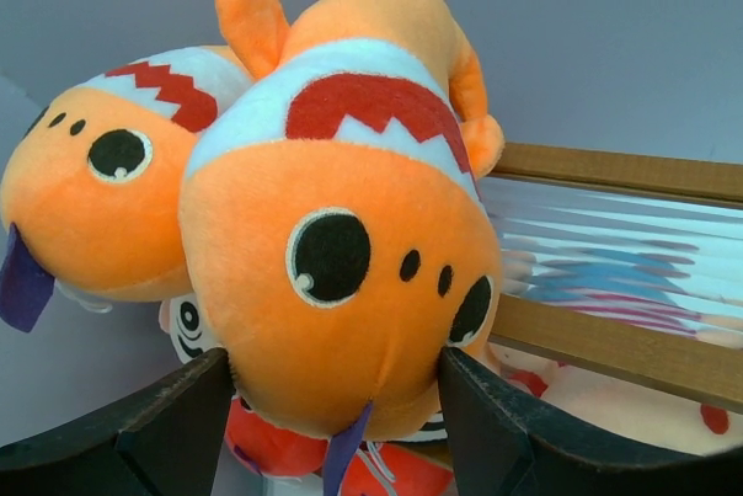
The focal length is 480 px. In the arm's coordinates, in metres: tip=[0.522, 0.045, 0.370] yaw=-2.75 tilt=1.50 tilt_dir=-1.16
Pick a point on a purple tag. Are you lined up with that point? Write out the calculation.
Purple tag: at (25, 283)
Where the gripper would land if lowered vertically: (333, 354)
Gap right in the picture ≈ -0.117 m
Gap up in the picture ≈ 0.037 m
Picture right, in the arm's axes = (cos(yaw), sin(yaw)) = (cos(-2.75), sin(-2.75)) = (-0.924, -0.382)
Picture up, in the arm's axes = (-sin(yaw), cos(yaw)) = (0.382, -0.924)
Move = gap right × picture right + gap up × picture up = -0.117 × (-0.924, -0.382) + 0.037 × (0.382, -0.924) = (0.122, 0.011) m
New position = tip + move = (0.522, 0.045) + (0.122, 0.011) = (0.644, 0.056) m
Distance to move = √(0.122² + 0.011²) = 0.122 m
Lined up (within 0.02 m)? 0.122 ≥ 0.02, so no
